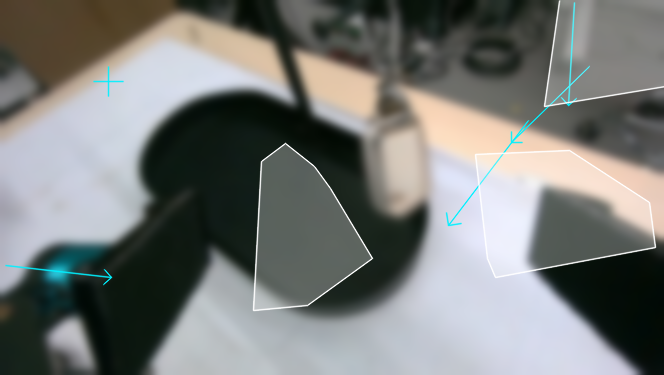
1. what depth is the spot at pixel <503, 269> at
24.9 cm
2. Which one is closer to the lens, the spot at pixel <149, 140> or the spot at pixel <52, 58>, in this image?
The spot at pixel <149, 140>
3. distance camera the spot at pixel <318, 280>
26.3 cm
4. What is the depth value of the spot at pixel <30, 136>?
43.4 cm
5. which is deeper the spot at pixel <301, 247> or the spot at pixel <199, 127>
The spot at pixel <199, 127>
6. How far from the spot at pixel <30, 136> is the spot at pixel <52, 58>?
141.0 cm
